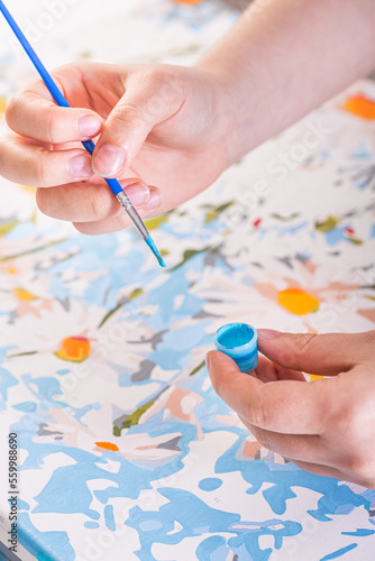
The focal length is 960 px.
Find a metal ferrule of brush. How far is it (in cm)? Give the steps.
Location: (133, 213)
Endpoints: (119, 193), (146, 239)
Apparent size = sqrt((146 - 119)^2 + (239 - 193)^2) = 53 px
Real size ≈ 2.7 cm
Depth = focal length * real size / apparent size = 960 * 2.7 / 53 = 48.9 cm
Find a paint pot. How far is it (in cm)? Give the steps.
Location: (239, 345)
Endpoints: (225, 325), (255, 367)
Apparent size = sqrt((255 - 225)^2 + (367 - 325)^2) = 52 px
Real size ≈ 2.5 cm
Depth = focal length * real size / apparent size = 960 * 2.5 / 52 = 46.2 cm
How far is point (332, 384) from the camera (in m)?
0.420
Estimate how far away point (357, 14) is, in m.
0.613
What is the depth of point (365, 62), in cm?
63.2
